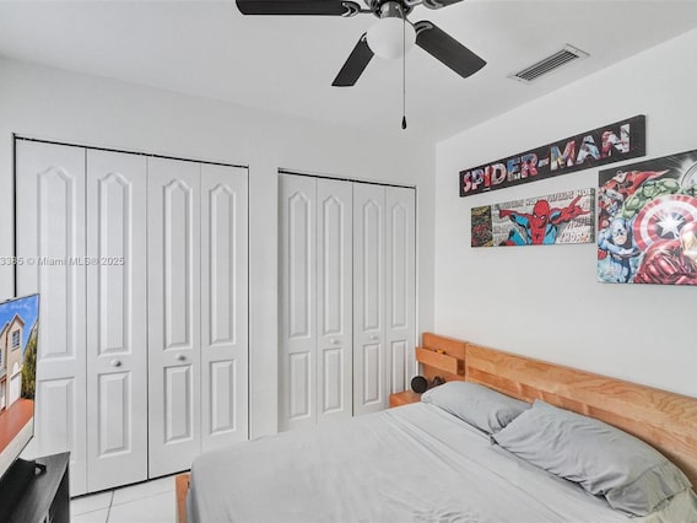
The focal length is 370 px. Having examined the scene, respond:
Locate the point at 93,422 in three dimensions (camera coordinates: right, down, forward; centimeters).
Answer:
(-160, 101, 240)

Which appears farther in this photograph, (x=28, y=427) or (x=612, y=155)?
(x=612, y=155)

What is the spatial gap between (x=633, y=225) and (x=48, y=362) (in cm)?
344

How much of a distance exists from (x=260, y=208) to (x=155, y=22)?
128 centimetres

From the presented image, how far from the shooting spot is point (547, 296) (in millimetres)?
2449

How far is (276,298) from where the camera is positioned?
290 cm

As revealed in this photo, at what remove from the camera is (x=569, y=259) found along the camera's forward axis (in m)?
2.31

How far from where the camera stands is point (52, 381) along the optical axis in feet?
7.60

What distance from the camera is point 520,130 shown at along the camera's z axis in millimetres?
2657

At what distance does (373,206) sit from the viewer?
331 centimetres

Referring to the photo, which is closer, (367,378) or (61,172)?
(61,172)

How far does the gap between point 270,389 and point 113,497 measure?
3.67 ft

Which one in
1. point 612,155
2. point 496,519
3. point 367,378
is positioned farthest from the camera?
point 367,378

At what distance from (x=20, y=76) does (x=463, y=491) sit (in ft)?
10.5

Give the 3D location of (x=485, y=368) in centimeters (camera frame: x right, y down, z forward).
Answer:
(101, 79, 272)

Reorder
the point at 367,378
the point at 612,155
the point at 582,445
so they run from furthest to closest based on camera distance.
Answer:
1. the point at 367,378
2. the point at 612,155
3. the point at 582,445

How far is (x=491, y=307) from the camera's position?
9.46ft

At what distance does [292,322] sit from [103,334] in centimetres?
126

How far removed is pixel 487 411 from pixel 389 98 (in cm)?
214

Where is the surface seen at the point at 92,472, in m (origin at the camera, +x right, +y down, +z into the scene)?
(-1.60, 1.32, 2.40)

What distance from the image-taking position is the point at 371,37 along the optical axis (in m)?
1.33

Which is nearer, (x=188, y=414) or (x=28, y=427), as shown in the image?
(x=28, y=427)

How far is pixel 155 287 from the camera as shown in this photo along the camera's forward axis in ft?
8.42
